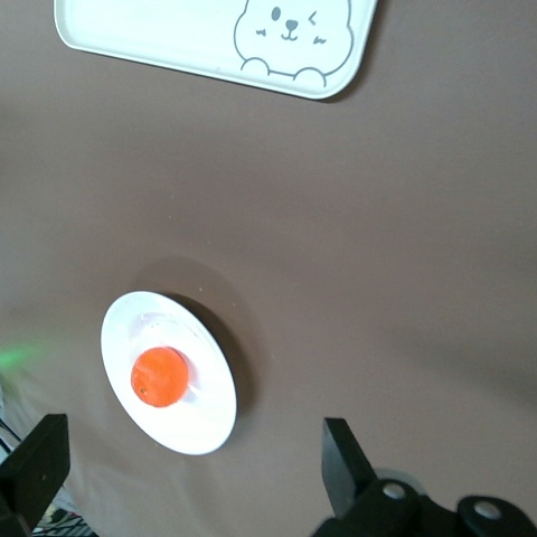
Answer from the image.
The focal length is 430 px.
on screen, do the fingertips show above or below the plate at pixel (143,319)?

The fingertips appear below the plate at pixel (143,319) in the image.

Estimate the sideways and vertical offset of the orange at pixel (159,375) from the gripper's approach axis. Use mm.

The sideways and vertical offset from the gripper's axis to the orange at pixel (159,375) is 69 mm left and 110 mm down.

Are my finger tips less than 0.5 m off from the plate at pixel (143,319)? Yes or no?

Yes

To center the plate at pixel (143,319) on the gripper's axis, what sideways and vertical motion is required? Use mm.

The in-plane displacement from the gripper axis to the plate at pixel (143,319) amounts to 96 mm left and 52 mm down.

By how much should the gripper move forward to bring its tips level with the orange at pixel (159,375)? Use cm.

Close to 35.4 cm.

